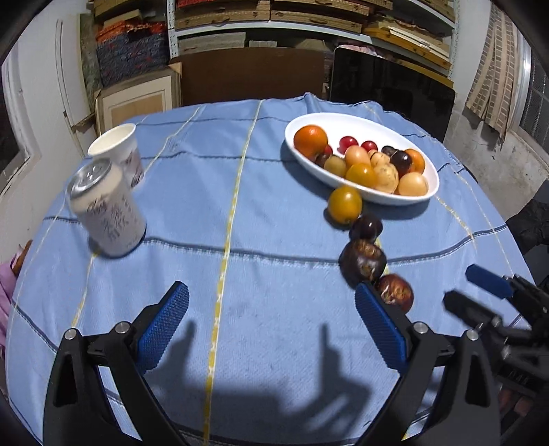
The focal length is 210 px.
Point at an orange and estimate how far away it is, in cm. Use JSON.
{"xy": [311, 140], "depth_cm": 24.2}
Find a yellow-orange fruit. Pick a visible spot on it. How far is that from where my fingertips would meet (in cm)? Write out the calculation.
Where the fingertips would meet: pixel (270, 281), depth ≈ 13.1 cm
Yellow-orange fruit: pixel (344, 204), depth ≈ 20.4 cm
Forward = object depth - fingertip depth = 20.4 - 13.1 = 7.3 cm
Right of the fingertips ≈ 7.5 cm
Down from the fingertips ≈ -5.6 cm
Distance = √(forward² + right² + down²) = √(7.3² + 7.5² + (-5.6)²) = 11.9 cm
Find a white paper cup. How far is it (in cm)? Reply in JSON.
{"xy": [117, 147], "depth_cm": 18.8}
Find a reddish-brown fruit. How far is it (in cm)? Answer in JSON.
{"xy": [394, 291], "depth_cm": 15.0}
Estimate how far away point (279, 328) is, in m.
0.15
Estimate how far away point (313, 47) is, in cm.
91.3
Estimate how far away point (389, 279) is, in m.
0.16
